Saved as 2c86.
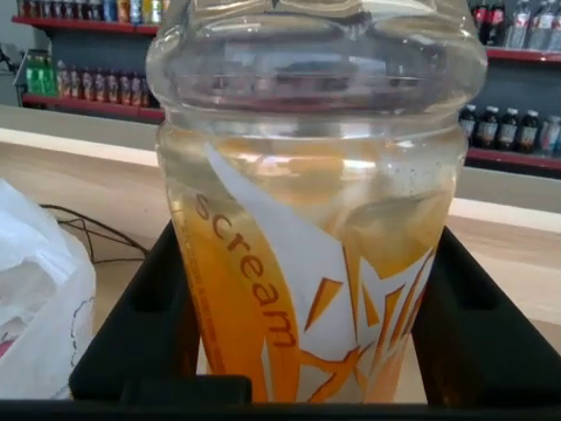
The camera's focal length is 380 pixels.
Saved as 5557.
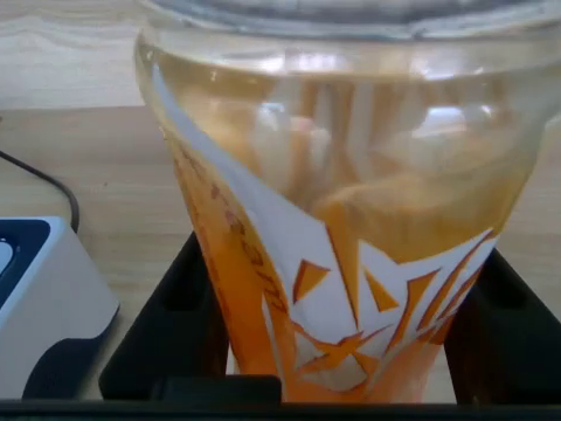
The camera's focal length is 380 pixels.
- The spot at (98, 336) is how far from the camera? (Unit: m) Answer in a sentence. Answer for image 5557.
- The spot at (98, 336) is at a depth of 0.20 m.
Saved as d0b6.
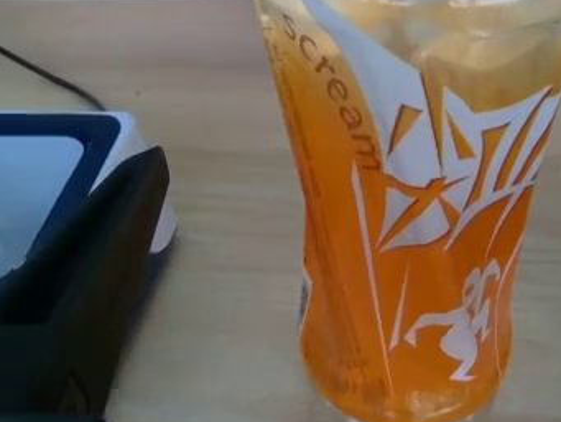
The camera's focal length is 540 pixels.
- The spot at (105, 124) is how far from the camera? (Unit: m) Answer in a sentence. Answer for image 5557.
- Seen from the camera, the spot at (105, 124) lies at a depth of 0.43 m.
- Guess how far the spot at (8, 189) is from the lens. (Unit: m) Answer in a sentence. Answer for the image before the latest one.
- The scene depth at the spot at (8, 189) is 0.35 m.
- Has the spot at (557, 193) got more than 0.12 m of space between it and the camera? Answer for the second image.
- Yes
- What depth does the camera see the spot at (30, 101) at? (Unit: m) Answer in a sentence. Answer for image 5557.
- From where the picture was taken, the spot at (30, 101) is about 0.48 m away.
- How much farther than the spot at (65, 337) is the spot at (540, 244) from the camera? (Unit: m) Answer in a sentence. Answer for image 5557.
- The spot at (540, 244) is farther from the camera than the spot at (65, 337) by 0.06 m.
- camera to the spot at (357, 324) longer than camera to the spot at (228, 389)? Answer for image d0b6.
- No
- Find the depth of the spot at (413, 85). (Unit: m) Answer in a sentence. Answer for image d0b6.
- The z-distance from the camera to the spot at (413, 85) is 0.09 m.
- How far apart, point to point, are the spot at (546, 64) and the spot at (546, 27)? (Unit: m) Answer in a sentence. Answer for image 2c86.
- From the spot at (546, 64) to the spot at (546, 27) it is 0.22 m.
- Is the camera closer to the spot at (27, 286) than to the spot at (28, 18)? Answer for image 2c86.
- Yes
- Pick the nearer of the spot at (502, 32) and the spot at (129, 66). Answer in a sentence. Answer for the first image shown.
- The nearer to the camera, of the spot at (502, 32) and the spot at (129, 66), is the spot at (502, 32).
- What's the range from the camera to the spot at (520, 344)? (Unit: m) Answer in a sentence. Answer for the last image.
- In camera coordinates, the spot at (520, 344) has a depth of 0.20 m.
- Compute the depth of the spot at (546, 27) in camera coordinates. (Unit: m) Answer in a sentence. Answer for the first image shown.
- The z-distance from the camera to the spot at (546, 27) is 1.56 m.
